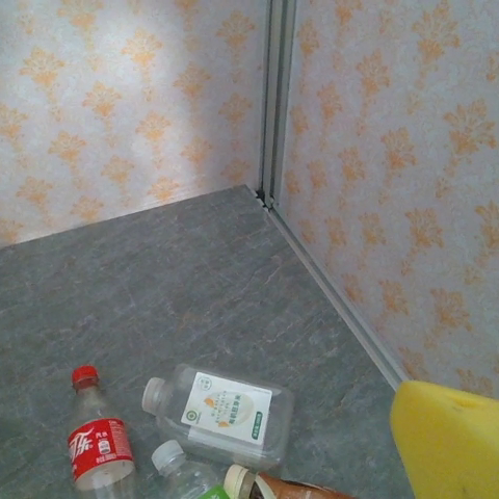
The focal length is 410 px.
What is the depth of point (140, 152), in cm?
68.7
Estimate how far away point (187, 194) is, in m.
0.775
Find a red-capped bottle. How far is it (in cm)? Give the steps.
Pixel: (100, 454)
Edges: (69, 438), (124, 429)
Size in pixels = √((124 - 69)² + (438 - 429)²) = 56 px
Actual size ≈ 5.7 cm
Distance = focal length · actual size / size in pixels = 410 · 5.7 / 56 = 41.7 cm
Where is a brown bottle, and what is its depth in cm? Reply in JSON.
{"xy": [243, 483], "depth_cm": 39.7}
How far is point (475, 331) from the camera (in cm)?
41.8
